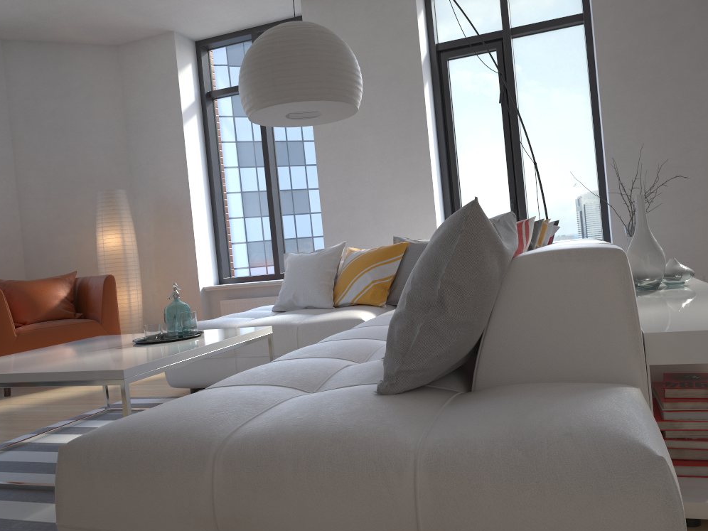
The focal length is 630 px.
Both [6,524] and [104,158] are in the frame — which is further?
[104,158]

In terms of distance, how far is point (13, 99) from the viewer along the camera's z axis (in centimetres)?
571

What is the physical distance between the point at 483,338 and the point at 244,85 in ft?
6.15

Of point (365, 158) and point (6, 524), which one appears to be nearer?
point (6, 524)

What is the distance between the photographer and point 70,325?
4.71m

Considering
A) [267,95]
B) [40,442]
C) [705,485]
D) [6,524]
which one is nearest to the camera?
[705,485]

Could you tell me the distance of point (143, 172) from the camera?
238 inches

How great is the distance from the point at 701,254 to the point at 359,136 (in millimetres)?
2742

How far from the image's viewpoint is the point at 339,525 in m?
1.14

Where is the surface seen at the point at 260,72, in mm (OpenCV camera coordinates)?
(-418, -861, 2819)

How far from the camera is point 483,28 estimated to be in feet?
17.6

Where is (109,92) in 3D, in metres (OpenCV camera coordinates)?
(-2.35, -1.66, 6.05)

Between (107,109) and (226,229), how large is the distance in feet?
5.23

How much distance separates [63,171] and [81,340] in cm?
308

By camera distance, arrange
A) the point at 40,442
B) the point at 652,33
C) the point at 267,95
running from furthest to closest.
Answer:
the point at 652,33 > the point at 40,442 > the point at 267,95

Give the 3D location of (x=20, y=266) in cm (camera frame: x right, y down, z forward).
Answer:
(-300, 1, 567)

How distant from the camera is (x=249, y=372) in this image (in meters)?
1.93

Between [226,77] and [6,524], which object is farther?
[226,77]

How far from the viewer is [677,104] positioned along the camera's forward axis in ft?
14.7

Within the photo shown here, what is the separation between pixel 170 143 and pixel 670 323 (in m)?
5.15

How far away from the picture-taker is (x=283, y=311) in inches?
171

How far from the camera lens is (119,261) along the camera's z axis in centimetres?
554

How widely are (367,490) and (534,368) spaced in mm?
581
